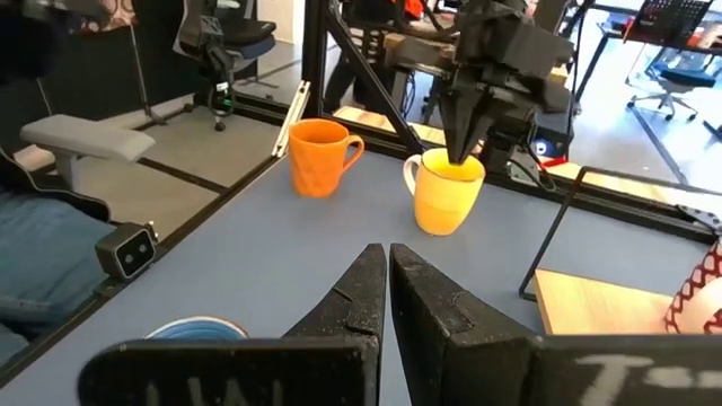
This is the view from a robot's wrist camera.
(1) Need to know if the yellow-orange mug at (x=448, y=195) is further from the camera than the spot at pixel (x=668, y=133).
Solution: no
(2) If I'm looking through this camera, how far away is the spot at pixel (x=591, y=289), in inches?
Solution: about 16.4 in
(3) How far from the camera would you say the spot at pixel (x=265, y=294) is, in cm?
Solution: about 40.9 cm
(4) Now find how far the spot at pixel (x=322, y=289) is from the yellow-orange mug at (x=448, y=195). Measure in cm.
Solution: about 20.1 cm
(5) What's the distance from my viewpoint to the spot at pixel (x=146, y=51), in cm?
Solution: about 263.8 cm
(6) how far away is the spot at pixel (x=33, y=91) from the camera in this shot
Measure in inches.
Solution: about 83.7 in
